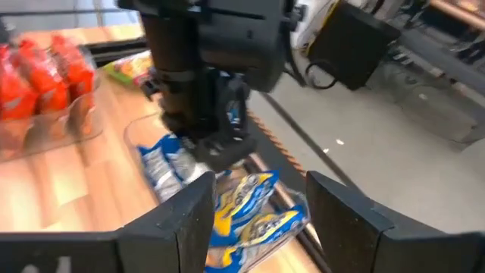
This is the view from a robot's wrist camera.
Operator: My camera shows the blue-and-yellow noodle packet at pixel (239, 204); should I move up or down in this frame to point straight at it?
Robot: down
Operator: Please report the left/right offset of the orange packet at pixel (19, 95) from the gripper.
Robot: left 0.331 m
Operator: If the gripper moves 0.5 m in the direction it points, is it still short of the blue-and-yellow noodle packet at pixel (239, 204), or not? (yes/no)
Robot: no
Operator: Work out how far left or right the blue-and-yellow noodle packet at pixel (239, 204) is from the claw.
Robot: left 0.013 m
